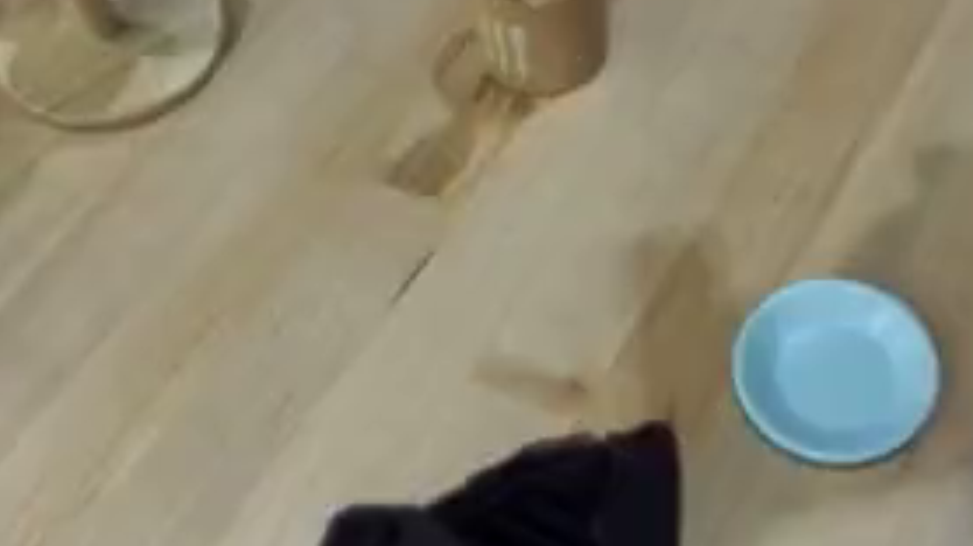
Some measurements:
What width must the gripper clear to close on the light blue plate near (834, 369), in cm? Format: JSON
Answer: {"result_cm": 8.0}
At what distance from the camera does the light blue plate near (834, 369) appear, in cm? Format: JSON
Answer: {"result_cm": 49.9}
